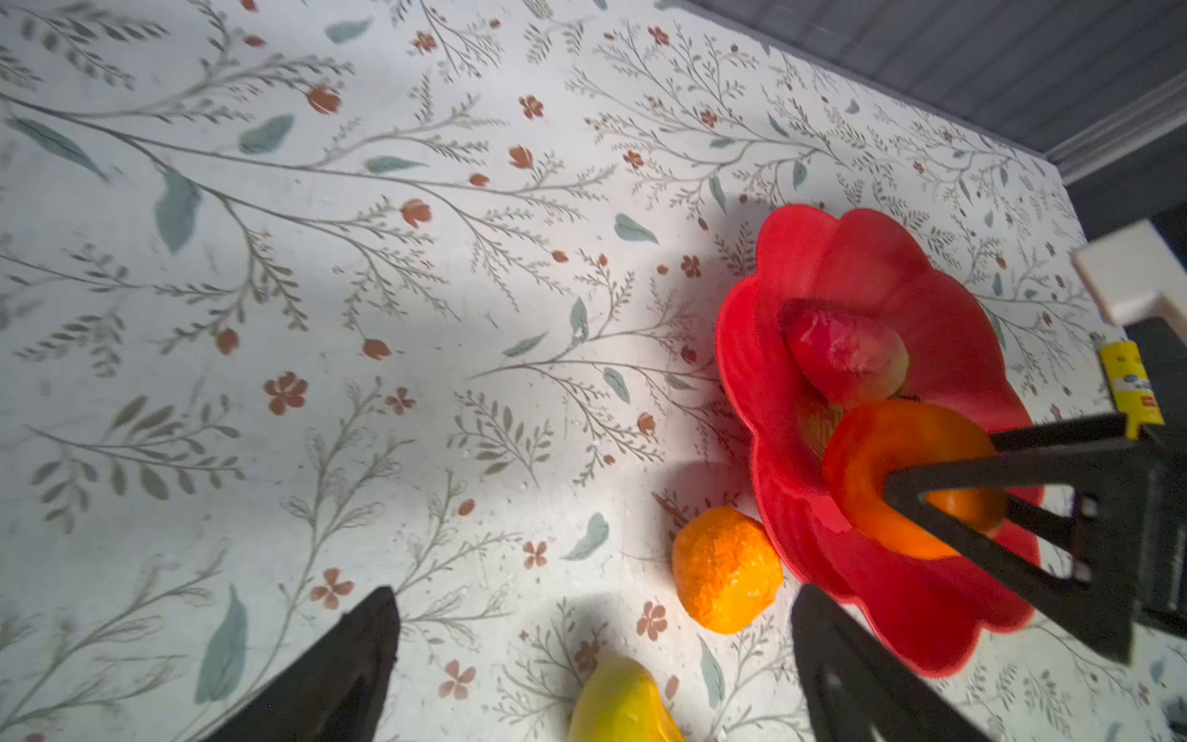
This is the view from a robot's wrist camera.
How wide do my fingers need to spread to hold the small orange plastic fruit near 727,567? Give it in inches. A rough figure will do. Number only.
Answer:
2
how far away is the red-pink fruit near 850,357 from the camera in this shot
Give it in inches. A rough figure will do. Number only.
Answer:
10
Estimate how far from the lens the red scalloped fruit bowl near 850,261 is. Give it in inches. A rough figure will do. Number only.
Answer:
12
